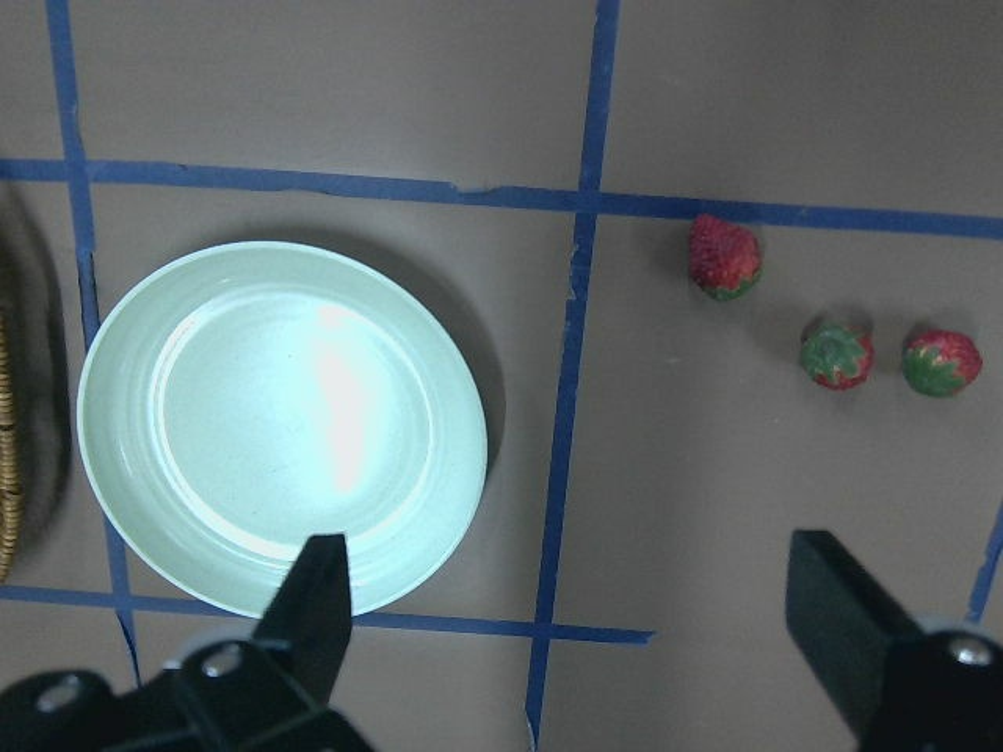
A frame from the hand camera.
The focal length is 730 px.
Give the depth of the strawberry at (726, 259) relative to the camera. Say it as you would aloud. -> Thirteen inches
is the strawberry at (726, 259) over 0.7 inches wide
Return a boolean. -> True
